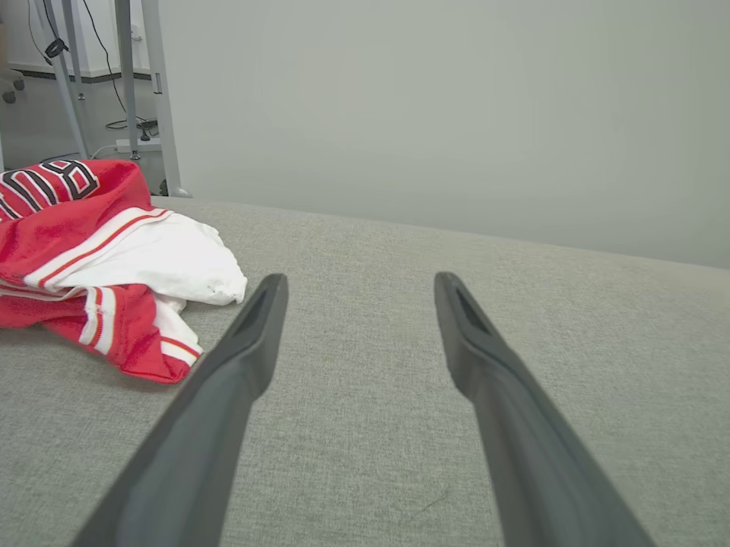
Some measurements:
How far back from the lens is the spot at [33, 403]?
1) 0.103 m
2) 0.203 m
3) 0.053 m
4) 0.027 m
Answer: 2) 0.203 m
What's the range from the camera to the spot at [562, 229]?
1) 0.694 m
2) 0.373 m
Answer: 1) 0.694 m
Has the spot at [468, 194] got more than 1 m of space between it and the camera?
1) Yes
2) No
Answer: 2) No
